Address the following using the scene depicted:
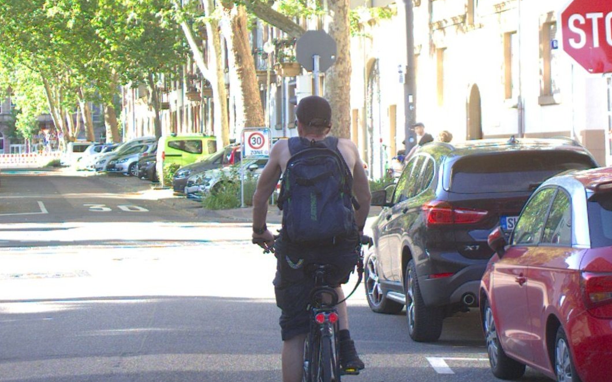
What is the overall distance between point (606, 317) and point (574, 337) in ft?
1.89

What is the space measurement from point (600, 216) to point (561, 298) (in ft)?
1.76

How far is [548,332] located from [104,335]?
5.58m

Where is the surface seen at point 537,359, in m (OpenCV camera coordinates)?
(1.46, 1.06, 12.60)

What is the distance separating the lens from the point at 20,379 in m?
13.5

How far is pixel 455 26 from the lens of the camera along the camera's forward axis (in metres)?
54.7

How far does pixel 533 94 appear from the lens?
157 feet

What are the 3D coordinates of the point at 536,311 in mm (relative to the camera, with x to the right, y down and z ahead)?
(1416, 739, 12209)

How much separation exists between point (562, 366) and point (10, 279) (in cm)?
1324

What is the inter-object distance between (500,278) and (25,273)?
12706 mm

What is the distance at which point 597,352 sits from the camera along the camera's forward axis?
35.3 ft

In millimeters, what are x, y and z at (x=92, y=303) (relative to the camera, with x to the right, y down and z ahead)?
(-2185, 1143, 20216)

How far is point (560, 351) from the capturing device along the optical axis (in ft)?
38.0

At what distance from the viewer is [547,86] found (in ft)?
150

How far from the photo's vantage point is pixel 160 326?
17.1 metres

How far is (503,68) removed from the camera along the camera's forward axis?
4960cm

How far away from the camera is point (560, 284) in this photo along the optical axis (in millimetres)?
11437

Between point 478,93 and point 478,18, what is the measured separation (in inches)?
78.0
